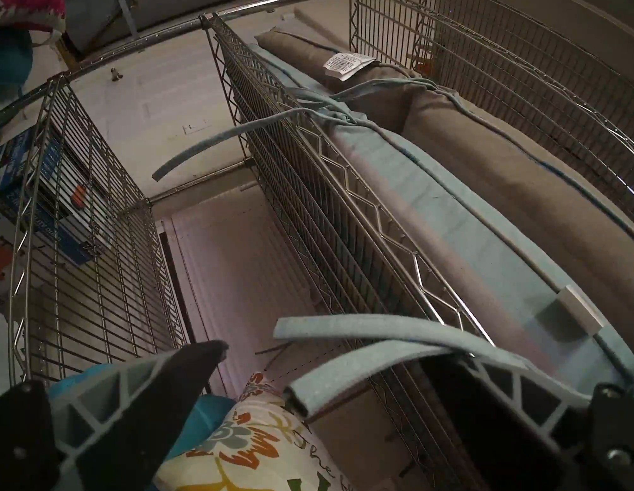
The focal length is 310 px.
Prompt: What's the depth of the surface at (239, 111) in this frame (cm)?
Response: 82.3 centimeters

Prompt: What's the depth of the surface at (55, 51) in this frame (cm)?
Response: 147.1 centimeters

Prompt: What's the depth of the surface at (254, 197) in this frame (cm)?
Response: 113.8 centimeters

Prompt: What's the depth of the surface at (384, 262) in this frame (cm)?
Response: 29.2 centimeters

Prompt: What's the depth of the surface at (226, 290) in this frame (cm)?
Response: 92.9 centimeters

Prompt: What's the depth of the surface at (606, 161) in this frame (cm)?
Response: 40.7 centimeters

